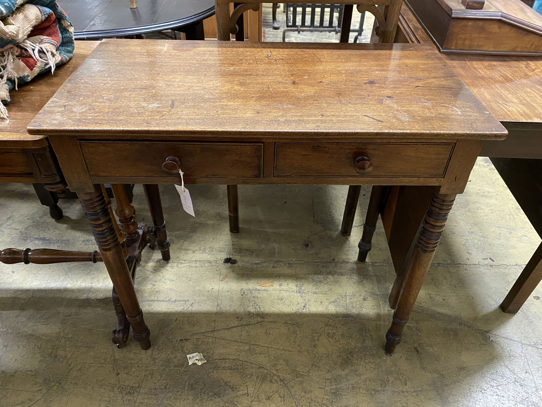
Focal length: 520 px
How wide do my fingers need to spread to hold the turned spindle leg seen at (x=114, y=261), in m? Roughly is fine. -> 0.05
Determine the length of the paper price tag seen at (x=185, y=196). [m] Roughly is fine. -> 0.10
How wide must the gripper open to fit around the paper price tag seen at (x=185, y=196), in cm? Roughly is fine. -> 2
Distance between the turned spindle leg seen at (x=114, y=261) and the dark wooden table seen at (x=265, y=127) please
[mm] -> 516
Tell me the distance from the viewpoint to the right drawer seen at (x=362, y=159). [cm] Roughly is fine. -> 103
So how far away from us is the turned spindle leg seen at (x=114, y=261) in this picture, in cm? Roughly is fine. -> 122
